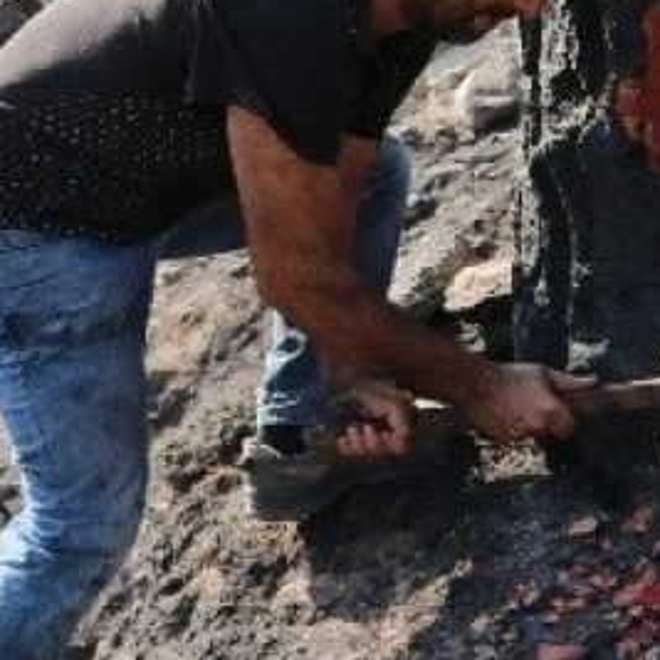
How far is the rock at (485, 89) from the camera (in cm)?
534.8
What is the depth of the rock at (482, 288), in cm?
382.6
